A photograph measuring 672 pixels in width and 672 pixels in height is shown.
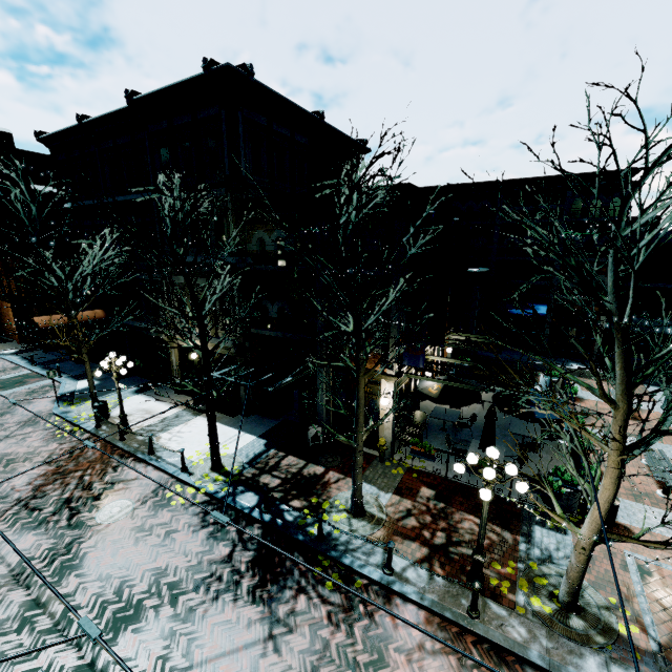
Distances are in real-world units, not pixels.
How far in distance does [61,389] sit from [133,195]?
11746 millimetres

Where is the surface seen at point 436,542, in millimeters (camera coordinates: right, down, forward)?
(2782, 5723, 9320)

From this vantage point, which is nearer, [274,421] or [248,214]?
[248,214]

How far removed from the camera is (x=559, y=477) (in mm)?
10555

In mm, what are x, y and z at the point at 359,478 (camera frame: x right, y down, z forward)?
(701, 4224, 9977)

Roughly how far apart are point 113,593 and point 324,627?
5.10 meters

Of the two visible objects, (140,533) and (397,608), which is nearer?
(397,608)

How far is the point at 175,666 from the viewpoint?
663 cm

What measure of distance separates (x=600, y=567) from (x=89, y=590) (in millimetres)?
12692

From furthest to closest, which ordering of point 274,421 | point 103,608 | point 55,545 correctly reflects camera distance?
1. point 274,421
2. point 55,545
3. point 103,608

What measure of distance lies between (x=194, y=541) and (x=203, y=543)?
0.90 feet

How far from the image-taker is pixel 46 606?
25.3ft

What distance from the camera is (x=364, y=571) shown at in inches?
331

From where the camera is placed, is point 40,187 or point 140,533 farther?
point 40,187

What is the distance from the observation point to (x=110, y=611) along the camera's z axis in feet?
25.0

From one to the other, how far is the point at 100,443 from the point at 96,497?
3730mm

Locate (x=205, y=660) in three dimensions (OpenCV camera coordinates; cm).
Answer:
(-261, 649, 671)

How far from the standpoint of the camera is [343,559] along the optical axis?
876 cm

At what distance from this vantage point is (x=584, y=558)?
6.93 meters

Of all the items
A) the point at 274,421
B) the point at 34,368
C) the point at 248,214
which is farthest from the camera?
the point at 34,368

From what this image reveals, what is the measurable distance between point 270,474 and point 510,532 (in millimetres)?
7814

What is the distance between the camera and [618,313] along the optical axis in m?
5.29

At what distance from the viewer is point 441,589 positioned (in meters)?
8.00
